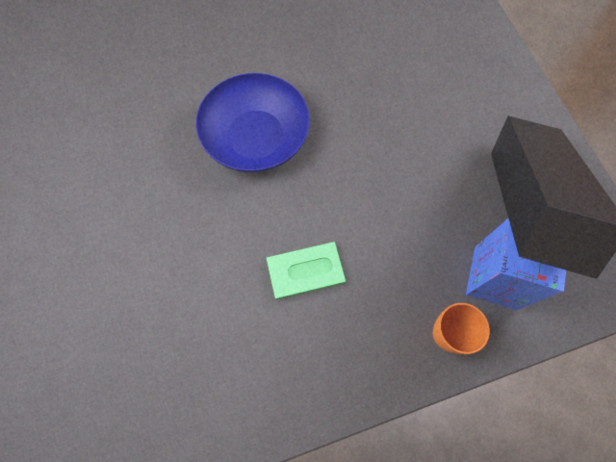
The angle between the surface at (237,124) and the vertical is 89 degrees.
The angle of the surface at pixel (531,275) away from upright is 89 degrees.
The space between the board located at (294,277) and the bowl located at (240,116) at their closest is 9.6 centimeters.
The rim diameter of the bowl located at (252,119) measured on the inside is 12.9 centimeters.
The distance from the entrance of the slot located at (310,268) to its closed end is 0.4 centimeters.
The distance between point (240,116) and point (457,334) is 35.8 centimeters.
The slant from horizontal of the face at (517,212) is 90 degrees.
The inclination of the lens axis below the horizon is 70 degrees.
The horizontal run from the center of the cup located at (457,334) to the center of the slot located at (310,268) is 16.1 centimeters.
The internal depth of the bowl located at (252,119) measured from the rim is 3.1 centimeters.
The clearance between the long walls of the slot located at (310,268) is 1.8 centimeters.
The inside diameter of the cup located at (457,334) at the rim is 4.5 centimeters.
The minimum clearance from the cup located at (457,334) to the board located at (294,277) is 10.0 centimeters.
